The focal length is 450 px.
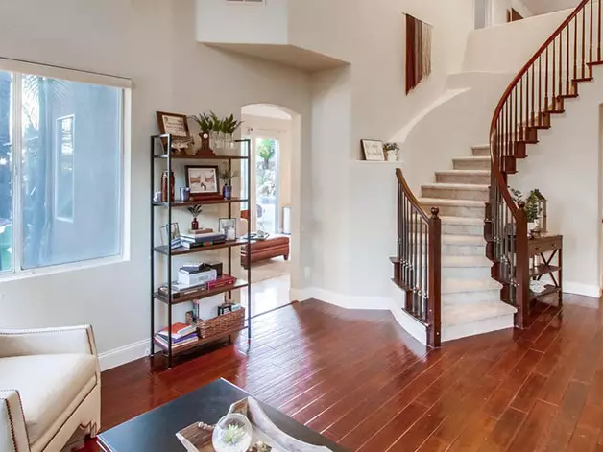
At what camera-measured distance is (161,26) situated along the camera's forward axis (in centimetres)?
373

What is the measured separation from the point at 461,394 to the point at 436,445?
64 centimetres

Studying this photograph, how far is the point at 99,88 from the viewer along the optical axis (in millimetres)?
3507

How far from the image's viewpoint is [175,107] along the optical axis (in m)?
3.86

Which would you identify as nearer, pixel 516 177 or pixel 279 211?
pixel 516 177

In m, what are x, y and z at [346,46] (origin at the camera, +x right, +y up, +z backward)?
(0.48, 1.92, -4.80)

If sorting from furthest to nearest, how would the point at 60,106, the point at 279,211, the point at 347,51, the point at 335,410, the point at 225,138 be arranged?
the point at 279,211 → the point at 347,51 → the point at 225,138 → the point at 60,106 → the point at 335,410

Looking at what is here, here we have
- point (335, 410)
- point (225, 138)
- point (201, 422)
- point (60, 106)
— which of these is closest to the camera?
point (201, 422)

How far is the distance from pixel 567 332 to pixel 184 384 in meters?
3.37

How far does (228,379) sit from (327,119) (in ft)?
10.1

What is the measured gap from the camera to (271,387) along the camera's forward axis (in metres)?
3.15

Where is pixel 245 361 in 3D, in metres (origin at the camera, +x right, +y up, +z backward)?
(-0.44, -1.08, -3.62)

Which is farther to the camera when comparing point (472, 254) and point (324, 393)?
point (472, 254)

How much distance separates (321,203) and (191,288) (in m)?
2.03

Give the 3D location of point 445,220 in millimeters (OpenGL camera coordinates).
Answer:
(1611, 64, -4946)

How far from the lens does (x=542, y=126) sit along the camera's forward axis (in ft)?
17.3

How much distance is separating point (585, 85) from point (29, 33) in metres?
5.55

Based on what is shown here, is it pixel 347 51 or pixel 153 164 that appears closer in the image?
pixel 153 164

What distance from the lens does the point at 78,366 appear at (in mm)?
2421

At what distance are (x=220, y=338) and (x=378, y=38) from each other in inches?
149

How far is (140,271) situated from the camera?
373 centimetres

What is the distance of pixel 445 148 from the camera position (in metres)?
5.92

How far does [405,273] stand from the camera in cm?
445
